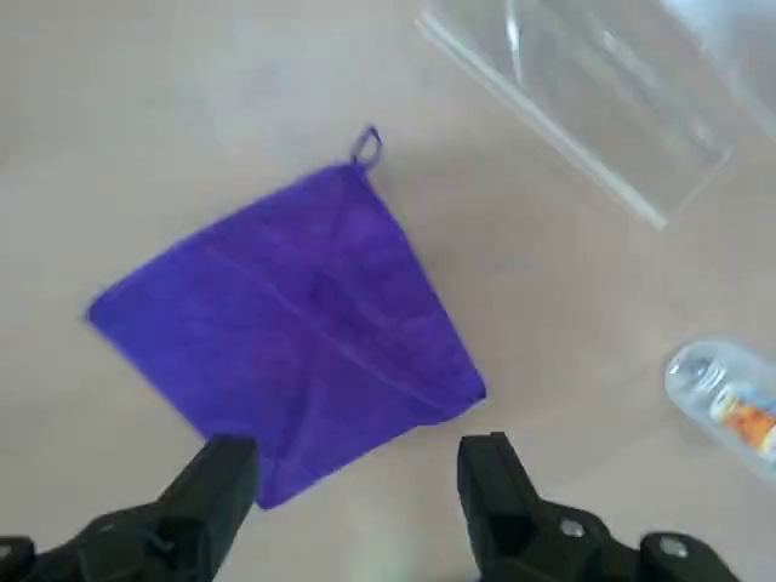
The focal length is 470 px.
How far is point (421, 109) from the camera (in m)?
0.389
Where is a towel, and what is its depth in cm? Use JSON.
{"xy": [292, 327], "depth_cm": 44.1}
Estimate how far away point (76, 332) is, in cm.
41.9
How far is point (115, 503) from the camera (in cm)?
48.7
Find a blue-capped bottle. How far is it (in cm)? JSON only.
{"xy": [720, 408], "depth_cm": 43.8}
